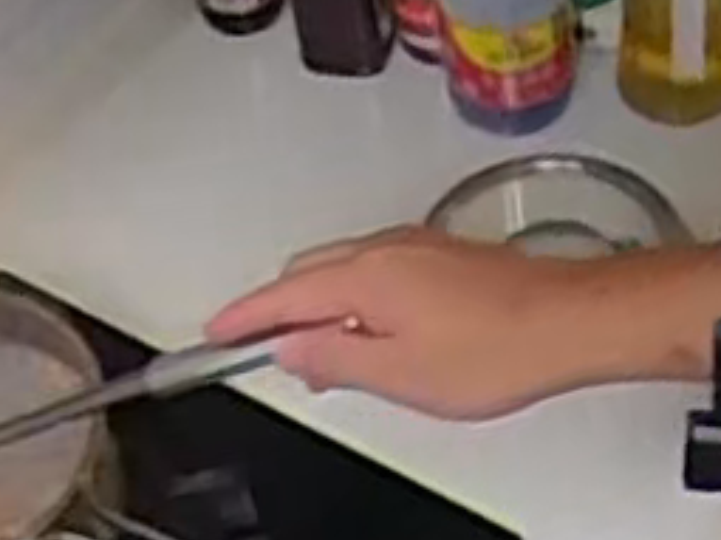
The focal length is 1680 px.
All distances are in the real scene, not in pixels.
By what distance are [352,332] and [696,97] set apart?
2.017 ft

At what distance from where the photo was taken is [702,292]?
63.9 cm

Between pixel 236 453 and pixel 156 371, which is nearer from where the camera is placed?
pixel 156 371

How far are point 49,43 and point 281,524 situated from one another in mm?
486

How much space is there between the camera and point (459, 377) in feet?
2.16

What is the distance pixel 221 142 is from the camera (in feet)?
4.22

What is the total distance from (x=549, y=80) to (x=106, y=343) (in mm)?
364

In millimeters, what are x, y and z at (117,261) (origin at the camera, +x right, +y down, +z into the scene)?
(-191, -7, 1335)

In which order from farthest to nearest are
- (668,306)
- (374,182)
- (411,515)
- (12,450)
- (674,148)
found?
(374,182) → (674,148) → (411,515) → (12,450) → (668,306)

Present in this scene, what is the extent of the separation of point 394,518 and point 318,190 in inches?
17.15

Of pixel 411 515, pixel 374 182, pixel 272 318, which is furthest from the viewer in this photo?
pixel 374 182

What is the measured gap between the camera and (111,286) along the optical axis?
1.36 m

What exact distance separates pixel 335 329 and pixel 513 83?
53.0 centimetres

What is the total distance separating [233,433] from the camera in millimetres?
1025

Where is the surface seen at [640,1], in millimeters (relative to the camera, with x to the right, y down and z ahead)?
(194, -186, 1152)

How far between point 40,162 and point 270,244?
0.20 metres

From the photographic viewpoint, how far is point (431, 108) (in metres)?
1.35

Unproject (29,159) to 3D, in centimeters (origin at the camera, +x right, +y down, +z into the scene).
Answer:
(-25.4, -8.5, 130.7)

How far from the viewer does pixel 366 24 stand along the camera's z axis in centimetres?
137.3

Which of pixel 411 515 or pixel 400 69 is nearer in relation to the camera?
pixel 411 515

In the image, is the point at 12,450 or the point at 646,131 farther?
the point at 646,131

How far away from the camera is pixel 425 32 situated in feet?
4.24

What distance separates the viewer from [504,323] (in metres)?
0.65
